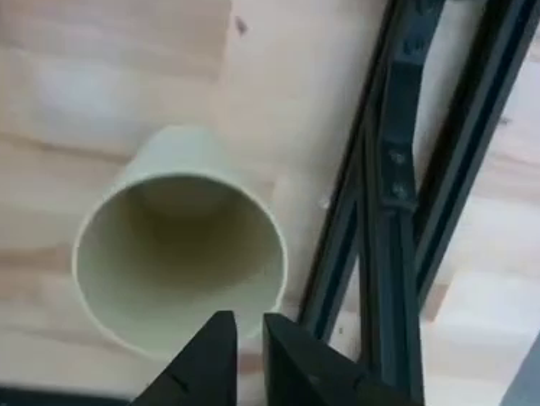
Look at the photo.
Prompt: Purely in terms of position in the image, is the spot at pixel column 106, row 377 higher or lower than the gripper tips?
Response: lower

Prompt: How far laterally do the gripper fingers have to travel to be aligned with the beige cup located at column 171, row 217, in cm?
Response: 3.9 cm left

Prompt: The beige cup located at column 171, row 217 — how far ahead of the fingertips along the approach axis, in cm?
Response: 18.8 cm

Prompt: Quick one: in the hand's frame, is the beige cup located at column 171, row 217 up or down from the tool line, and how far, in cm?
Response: 2.8 cm down

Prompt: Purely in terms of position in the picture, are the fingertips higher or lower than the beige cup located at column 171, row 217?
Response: lower

